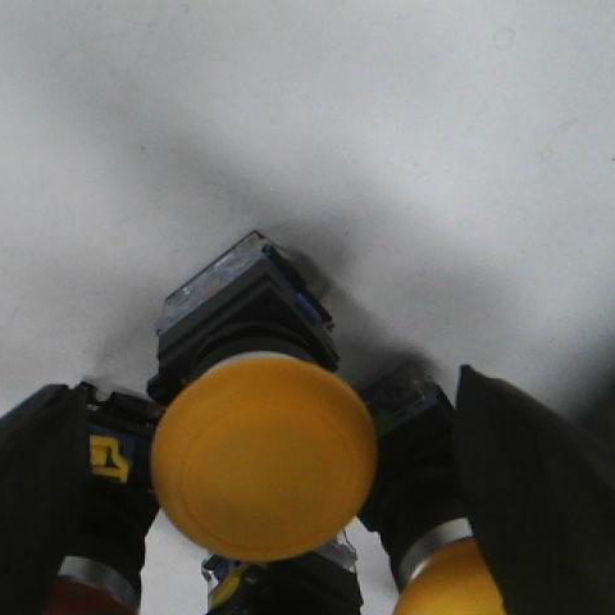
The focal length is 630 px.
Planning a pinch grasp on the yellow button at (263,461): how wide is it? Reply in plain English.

The yellow button at (263,461) measures 38 mm across.

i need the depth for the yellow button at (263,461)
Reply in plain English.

The distance between the lens and the yellow button at (263,461) is 104 mm.

